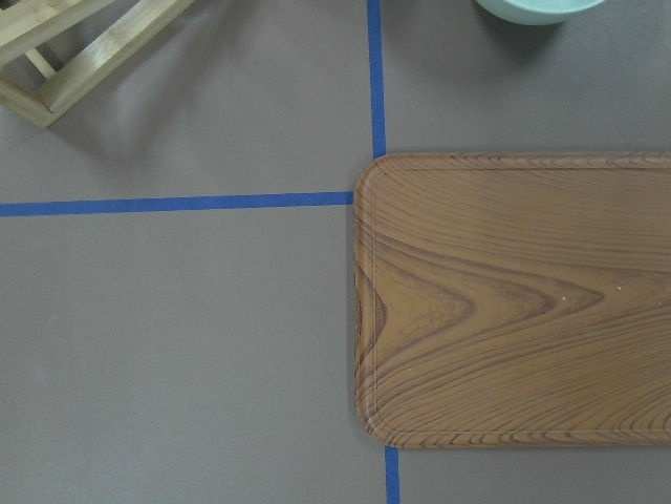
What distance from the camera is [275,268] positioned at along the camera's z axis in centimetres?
37.2

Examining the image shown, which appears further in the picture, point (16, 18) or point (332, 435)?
point (332, 435)

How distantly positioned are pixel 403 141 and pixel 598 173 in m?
0.147

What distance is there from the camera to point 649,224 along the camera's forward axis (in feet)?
1.188

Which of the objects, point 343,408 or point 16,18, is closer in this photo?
point 16,18

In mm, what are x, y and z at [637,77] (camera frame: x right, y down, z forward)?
(234, -138, 376)

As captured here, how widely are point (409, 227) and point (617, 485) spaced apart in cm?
24.7

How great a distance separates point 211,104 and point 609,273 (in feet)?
1.073

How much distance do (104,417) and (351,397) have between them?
7.37 inches

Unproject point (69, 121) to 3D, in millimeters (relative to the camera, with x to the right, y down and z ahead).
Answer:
(-207, -104, 378)

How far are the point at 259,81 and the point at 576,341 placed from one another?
12.18 inches

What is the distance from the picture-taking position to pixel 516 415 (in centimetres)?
35.7

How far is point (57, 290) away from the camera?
372 millimetres

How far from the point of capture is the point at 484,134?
375 millimetres

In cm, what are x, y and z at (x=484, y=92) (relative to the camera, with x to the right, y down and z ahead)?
(11.5, -12.5, 37.7)

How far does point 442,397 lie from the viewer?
0.357 metres

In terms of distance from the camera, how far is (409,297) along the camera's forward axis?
1.181 feet

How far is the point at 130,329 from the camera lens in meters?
0.371

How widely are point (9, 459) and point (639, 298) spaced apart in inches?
19.16

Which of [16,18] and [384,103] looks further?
[384,103]

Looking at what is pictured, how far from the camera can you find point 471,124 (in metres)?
0.376
